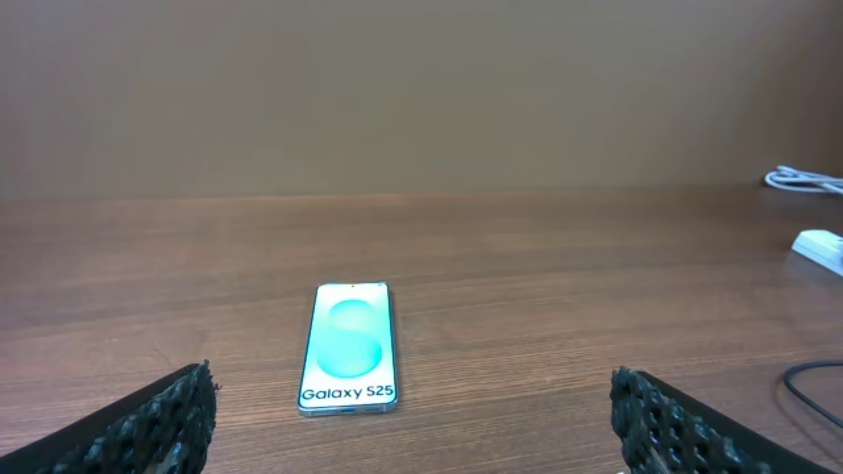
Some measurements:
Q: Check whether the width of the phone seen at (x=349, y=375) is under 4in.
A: yes
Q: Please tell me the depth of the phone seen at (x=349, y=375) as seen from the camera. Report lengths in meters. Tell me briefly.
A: From the lens, the phone seen at (x=349, y=375) is about 0.313m away.
